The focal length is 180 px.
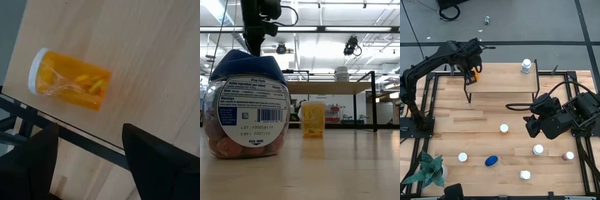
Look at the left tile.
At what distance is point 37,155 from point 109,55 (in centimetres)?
13.8

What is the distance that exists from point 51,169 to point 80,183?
31.5cm

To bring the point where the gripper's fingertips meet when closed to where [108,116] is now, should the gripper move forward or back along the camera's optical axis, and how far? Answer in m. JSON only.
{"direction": "forward", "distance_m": 0.080}

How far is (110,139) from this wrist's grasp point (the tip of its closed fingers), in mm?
87

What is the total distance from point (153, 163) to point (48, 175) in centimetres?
4.6

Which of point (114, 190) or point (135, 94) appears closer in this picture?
point (135, 94)

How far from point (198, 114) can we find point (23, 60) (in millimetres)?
291

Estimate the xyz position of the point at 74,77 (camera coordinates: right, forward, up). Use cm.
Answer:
(-2.6, 18.0, 2.3)

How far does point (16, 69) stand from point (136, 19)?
135 mm

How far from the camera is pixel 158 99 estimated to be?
0.598 ft

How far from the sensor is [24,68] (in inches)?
7.49

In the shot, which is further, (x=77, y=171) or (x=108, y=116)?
(x=77, y=171)

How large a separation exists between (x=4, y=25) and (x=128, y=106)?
1.216 metres

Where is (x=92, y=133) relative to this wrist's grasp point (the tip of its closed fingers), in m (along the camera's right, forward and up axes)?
(-0.005, 0.083, -0.015)

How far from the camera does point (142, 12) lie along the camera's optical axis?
17.3 centimetres

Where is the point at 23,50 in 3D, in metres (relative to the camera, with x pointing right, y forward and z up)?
(-0.084, 0.188, 0.054)

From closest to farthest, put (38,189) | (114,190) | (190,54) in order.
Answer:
(38,189)
(190,54)
(114,190)

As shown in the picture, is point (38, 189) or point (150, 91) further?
point (150, 91)

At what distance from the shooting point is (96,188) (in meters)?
0.363

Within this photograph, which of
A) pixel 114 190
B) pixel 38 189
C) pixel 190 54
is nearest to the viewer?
pixel 38 189

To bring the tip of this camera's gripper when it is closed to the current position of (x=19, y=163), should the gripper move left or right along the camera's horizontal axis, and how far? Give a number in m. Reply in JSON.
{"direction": "left", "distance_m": 0.023}

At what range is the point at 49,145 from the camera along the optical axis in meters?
0.076

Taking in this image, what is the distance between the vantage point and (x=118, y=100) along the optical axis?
186mm

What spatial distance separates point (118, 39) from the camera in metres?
0.178

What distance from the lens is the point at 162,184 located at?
0.232 ft

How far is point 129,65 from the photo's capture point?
18.0 cm

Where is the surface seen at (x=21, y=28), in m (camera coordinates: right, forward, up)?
(-0.085, 0.186, 0.078)
